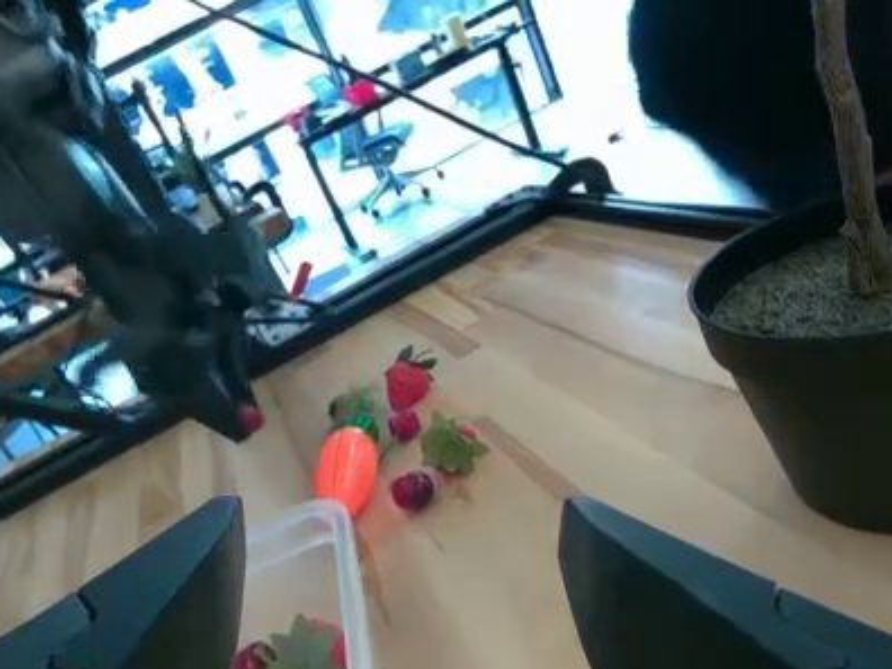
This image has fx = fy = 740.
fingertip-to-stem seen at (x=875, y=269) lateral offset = right 17 centimeters
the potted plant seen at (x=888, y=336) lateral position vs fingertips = right 15 centimeters
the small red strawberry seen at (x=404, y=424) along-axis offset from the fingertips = 37 centimeters
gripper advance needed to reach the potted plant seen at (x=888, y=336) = 11 centimeters
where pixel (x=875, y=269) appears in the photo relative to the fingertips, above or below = above
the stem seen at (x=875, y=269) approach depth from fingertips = 16 centimeters
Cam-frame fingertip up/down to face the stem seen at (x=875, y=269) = up
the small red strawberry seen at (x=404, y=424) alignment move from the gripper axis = right 2 centimeters, down 13 centimeters
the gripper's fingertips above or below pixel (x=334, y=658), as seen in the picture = above
